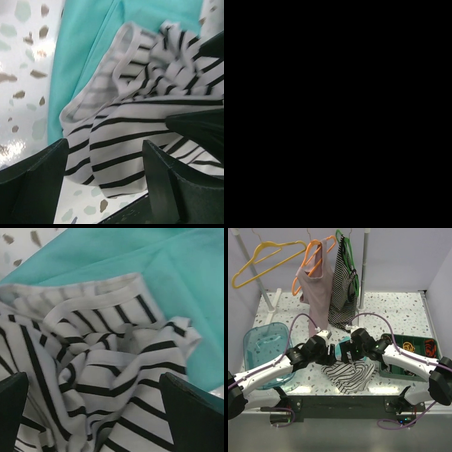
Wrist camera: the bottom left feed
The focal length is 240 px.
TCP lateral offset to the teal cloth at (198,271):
Right: 7.9 cm
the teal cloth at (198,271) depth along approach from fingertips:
7.4 cm
